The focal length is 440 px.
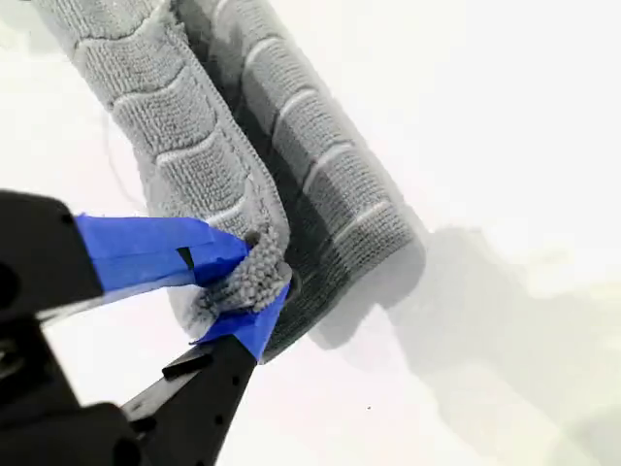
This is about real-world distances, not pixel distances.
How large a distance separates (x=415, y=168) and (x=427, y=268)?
0.035 meters

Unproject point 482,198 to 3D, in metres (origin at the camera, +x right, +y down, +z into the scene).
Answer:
(0.055, -0.011, 0.143)

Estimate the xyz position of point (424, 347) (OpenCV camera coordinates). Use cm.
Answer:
(3.9, 4.1, 15.6)

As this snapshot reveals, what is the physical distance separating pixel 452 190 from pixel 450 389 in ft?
0.225

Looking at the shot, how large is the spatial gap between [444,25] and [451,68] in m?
0.014

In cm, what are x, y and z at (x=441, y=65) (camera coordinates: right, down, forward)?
(4.3, -5.7, 15.0)

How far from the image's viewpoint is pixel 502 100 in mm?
140

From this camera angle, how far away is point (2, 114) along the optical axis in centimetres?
33.4

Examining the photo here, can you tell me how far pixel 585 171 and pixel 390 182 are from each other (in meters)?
0.060

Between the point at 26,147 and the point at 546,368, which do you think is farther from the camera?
the point at 26,147

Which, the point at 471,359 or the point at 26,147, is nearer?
the point at 471,359

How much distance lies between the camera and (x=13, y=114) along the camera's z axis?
12.84 inches

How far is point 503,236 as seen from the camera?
0.461 ft

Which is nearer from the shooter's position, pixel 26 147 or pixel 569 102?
pixel 569 102

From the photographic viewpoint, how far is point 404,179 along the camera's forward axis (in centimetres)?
15.7

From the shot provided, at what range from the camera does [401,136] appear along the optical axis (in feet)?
0.517

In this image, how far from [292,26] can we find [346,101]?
39 mm

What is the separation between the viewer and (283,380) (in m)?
0.191

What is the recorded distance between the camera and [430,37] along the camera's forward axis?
5.91 inches

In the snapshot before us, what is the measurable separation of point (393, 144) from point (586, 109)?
0.195 feet

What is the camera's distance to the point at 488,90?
143 mm
